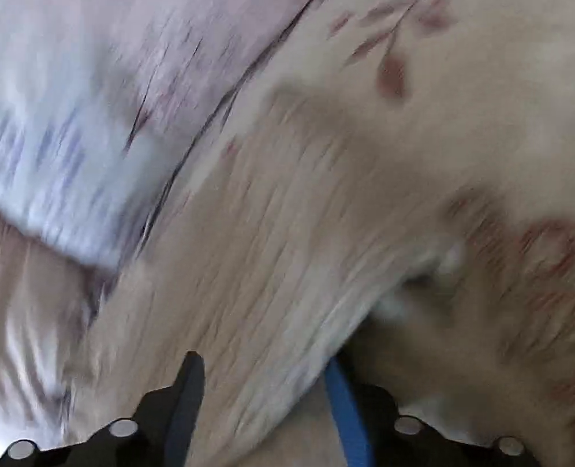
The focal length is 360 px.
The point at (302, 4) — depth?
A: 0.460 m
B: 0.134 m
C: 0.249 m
C
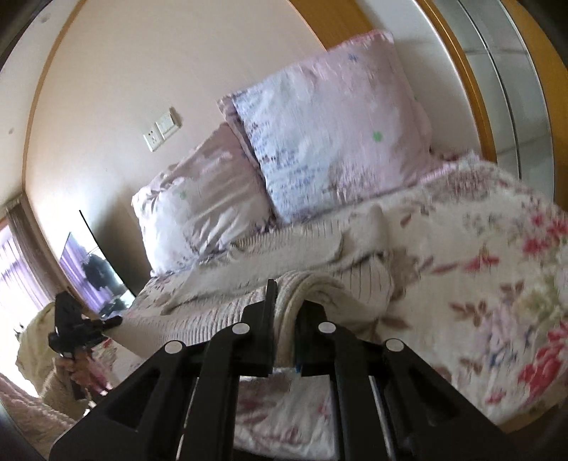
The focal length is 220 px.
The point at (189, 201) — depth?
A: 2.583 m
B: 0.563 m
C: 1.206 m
B
